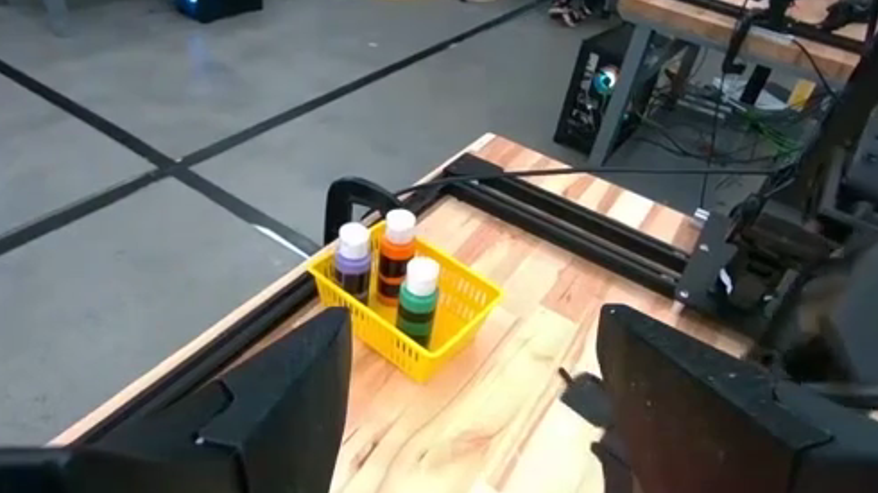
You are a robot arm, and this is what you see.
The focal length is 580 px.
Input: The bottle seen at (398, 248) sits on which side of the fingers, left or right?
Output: Left, judging by the image.
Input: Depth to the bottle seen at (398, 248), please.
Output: It's about 54.2 cm away.
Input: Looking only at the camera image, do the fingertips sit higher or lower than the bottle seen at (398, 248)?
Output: In the camera image, the fingertips appear lower than the bottle seen at (398, 248).
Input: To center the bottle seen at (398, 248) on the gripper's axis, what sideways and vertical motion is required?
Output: Go 4.3 cm to the left and 14.3 cm down.
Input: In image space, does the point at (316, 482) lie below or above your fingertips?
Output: The point at (316, 482) appears below the fingertips in the picture.
